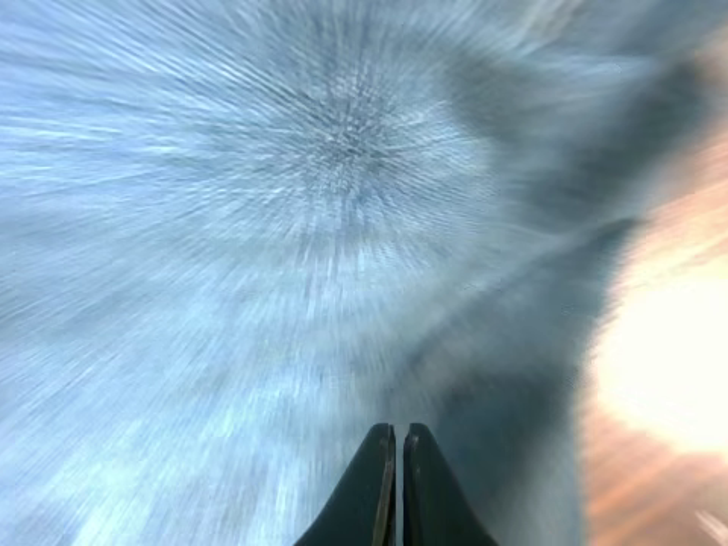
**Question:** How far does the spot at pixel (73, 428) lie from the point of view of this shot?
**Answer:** Roughly 0.219 m

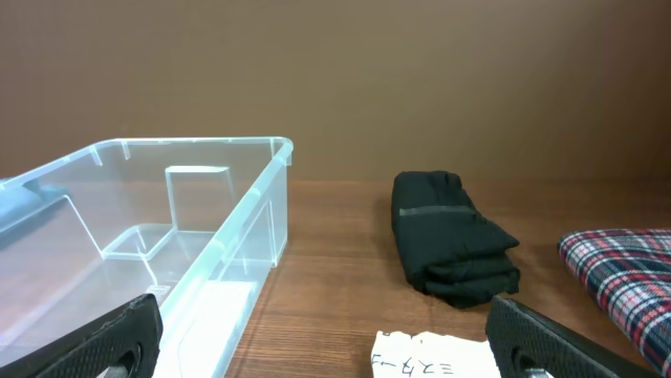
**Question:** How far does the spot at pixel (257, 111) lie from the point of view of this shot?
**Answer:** Roughly 0.577 m

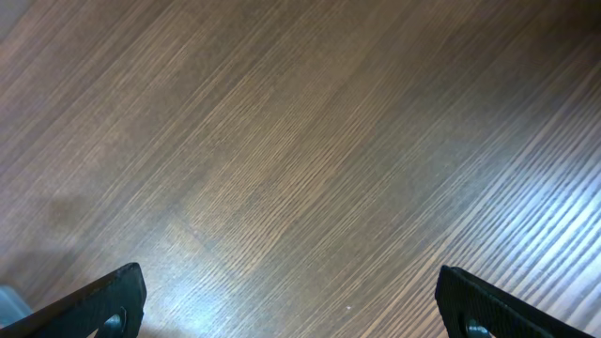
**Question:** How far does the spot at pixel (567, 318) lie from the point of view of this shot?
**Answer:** Roughly 0.275 m

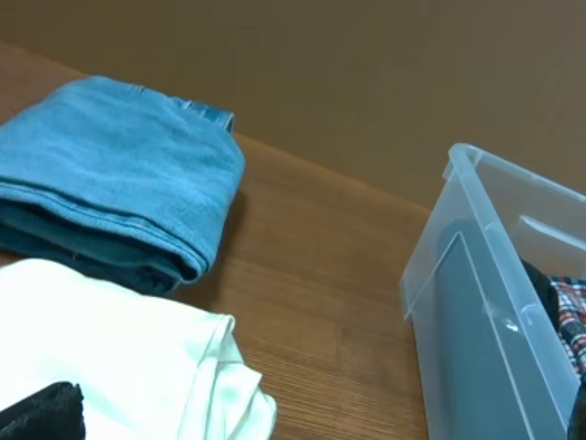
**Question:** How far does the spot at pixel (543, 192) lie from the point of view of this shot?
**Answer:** Roughly 0.431 m

